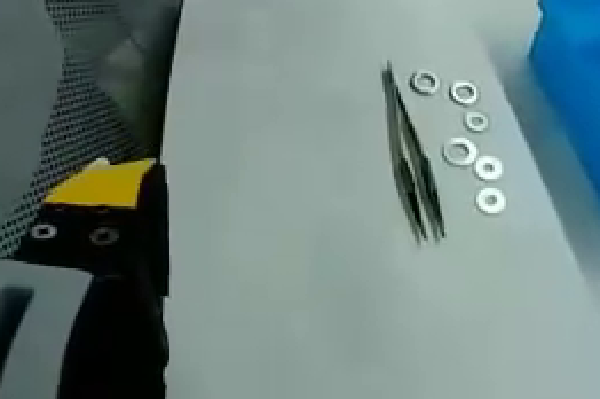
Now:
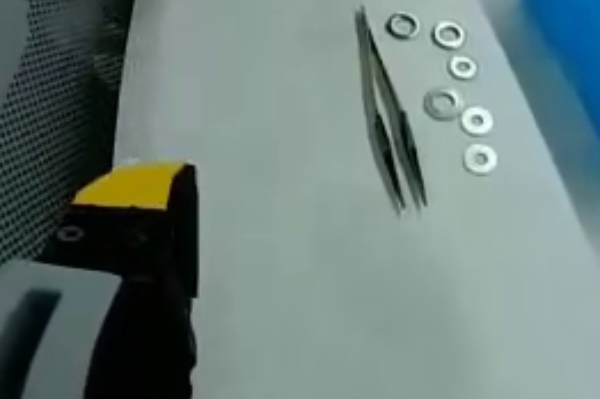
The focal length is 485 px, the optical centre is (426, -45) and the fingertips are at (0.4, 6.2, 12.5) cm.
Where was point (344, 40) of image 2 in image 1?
[372, 93]
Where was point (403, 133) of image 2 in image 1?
[424, 176]
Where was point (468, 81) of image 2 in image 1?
[481, 133]
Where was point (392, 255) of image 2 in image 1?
[406, 285]
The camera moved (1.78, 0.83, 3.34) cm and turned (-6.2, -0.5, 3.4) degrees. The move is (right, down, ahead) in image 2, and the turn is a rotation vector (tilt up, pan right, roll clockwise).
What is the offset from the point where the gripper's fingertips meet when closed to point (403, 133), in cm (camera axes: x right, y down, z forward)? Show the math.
In image 1: (424, 176)
Lens distortion: noticeable, but triangulation still works here
With the camera's turn undone = (424, 176) rotated by (6.2, 0.5, -3.4) degrees = (439, 115)
Disparity in x = 439 − 403 = 36 px
Pixels from centre = 439 − 426 = 13 px
Depth = (focal length × move right − pixels from centre × move ahead) / disparity = (485 × 1.78 − 13 × 3.34) / 36 = (863.3 − 43.42) / 36 = 819.88 / 36 = 22.8 cm
Right of the camera ≈ -1.2 cm
Down from the camera ≈ 8.8 cm
Offset = (right, down, depth) − fingertips = (-1.2, 8.8, 22.8) − (0.4, 6.2, 12.5) = (-1.6, 2.6, 10.3) cm
Is that point where the fingertips would close? no
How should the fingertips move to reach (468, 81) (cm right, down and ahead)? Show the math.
In image 1: (481, 133)
Lens distortion: too large to triangulate
Depth by eye ≈ 24.8 cm
Right of the camera ≈ 2.2 cm
Down from the camera ≈ 6.6 cm
Offset = (right, down, depth) − fingertips = (2.2, 6.6, 24.8) − (0.4, 6.2, 12.5) = (1.8, 0.4, 12.3) cm
Is that point where the fingertips would close? no
